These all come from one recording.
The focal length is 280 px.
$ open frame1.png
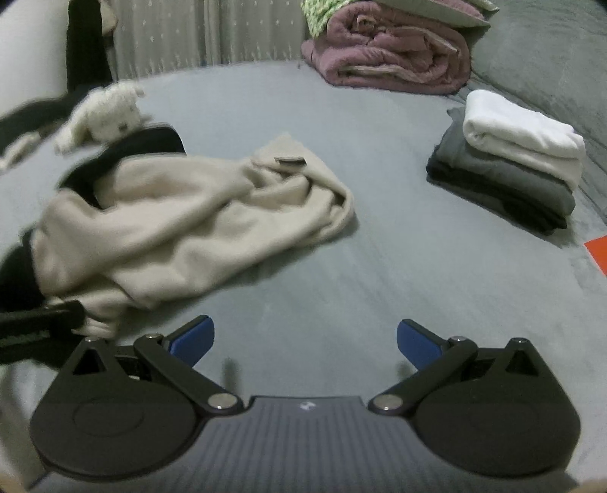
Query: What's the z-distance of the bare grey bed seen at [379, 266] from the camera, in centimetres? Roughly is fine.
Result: 22 cm
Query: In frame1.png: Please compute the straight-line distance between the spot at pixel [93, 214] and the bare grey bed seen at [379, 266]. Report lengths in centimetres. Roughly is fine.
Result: 22 cm
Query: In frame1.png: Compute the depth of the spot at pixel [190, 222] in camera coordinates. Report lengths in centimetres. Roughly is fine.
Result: 19 cm
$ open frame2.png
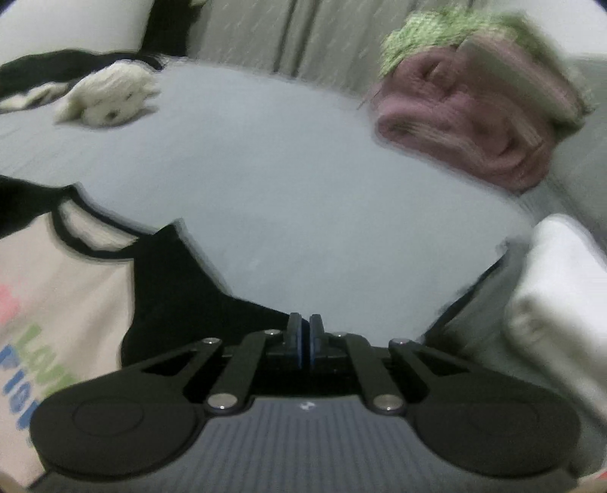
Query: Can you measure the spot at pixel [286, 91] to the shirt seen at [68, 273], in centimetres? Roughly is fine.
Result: 85 cm
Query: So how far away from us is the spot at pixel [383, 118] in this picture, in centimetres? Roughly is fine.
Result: 60 cm
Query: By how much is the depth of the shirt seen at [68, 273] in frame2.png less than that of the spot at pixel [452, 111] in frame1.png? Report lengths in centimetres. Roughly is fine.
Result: 17 cm
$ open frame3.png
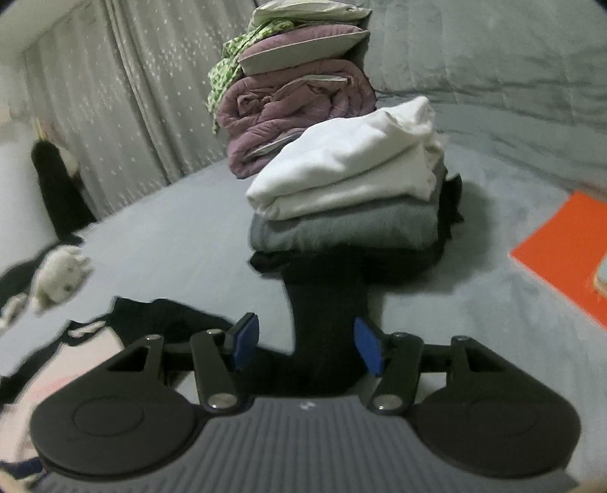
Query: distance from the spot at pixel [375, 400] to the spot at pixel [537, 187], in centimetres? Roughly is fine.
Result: 41 cm
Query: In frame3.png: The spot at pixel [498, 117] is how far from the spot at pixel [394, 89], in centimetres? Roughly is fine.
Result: 38 cm
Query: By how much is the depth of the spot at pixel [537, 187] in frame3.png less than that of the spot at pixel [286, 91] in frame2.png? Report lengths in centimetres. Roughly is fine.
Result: 51 cm
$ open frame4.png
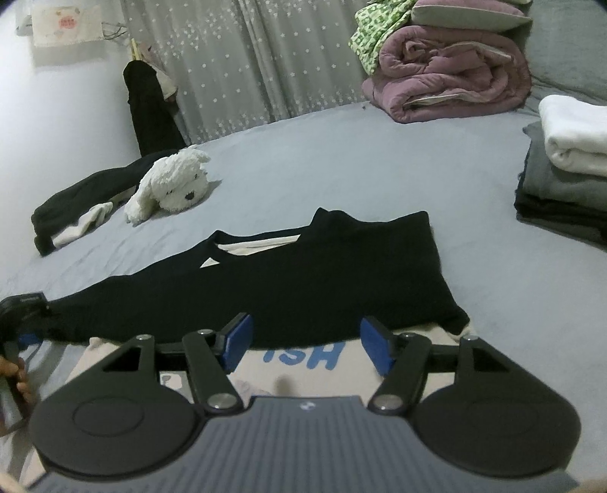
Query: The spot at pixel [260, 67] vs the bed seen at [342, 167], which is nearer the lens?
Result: the bed seen at [342, 167]
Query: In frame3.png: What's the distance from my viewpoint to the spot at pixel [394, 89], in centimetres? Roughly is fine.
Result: 66 cm
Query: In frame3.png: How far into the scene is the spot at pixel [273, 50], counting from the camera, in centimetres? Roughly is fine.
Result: 65 cm
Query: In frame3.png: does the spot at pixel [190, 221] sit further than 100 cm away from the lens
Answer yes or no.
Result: no
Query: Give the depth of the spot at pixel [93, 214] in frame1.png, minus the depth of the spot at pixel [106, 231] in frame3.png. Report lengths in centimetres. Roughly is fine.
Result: -92 cm
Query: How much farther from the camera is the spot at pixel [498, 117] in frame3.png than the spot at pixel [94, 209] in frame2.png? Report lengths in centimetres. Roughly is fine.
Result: 15 cm
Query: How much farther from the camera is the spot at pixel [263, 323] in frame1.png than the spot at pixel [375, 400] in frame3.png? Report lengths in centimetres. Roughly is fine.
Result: 12 cm
